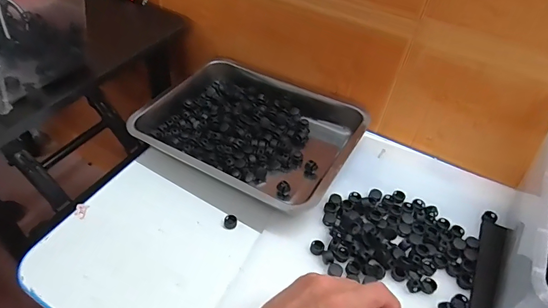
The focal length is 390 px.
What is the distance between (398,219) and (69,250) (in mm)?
427

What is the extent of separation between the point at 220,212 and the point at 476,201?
1.165ft

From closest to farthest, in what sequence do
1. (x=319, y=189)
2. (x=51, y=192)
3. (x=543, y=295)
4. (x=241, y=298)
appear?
(x=543, y=295) < (x=241, y=298) < (x=319, y=189) < (x=51, y=192)

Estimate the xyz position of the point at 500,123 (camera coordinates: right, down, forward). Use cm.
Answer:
(31.5, -4.3, 56.1)

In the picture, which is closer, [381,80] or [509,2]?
[509,2]

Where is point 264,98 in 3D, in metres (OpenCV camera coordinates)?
(-0.018, -0.097, 0.678)

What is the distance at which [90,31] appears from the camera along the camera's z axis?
0.736 metres

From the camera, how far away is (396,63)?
57.2cm

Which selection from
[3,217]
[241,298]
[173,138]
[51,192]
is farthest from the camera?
[3,217]

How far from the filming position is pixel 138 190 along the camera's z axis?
54.0 cm

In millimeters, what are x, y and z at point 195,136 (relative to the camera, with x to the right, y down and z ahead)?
(-123, -27, 598)

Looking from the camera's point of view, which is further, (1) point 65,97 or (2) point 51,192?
(2) point 51,192

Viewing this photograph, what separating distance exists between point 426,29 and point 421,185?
212mm

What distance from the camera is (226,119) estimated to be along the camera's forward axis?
611 millimetres

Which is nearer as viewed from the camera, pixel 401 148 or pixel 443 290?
pixel 443 290

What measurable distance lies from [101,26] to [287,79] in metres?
0.376

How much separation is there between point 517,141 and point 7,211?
119.1 centimetres

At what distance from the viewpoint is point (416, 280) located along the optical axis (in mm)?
459

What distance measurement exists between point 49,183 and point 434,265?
0.613 m

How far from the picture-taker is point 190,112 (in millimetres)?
632

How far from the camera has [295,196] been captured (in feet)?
1.778

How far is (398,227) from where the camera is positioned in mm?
510

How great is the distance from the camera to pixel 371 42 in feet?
1.907
